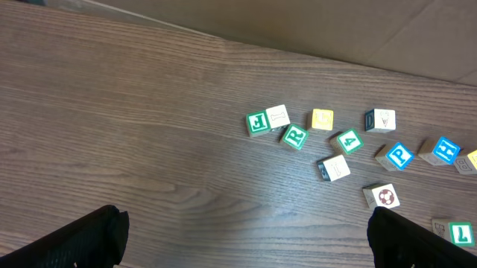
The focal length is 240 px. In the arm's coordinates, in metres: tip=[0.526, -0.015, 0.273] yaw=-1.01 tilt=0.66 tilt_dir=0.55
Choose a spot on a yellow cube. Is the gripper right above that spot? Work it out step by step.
Yellow cube: pixel (320, 116)
Going straight down, the gripper lands at: (236, 194)
Error right in the image: about 0.123 m
Error up in the image: about 0.114 m
Image right, in the arm's axes = (cos(yaw), sin(yaw)) = (cos(-1.01), sin(-1.01)) = (0.532, -0.847)
Image up, in the arm's axes = (-sin(yaw), cos(yaw)) = (0.847, 0.532)
Move = error right * image right + error up * image up = 0.123 * (0.532, -0.847) + 0.114 * (0.847, 0.532) = (0.162, -0.044) m
Goal = tip + move = (0.526, -0.015) + (0.162, -0.044) = (0.688, -0.059) m
Length of the move = sqrt(0.162^2 + (-0.044)^2) = 0.168 m
Lined up (within 0.02 m)? 0.168 >= 0.02, so no
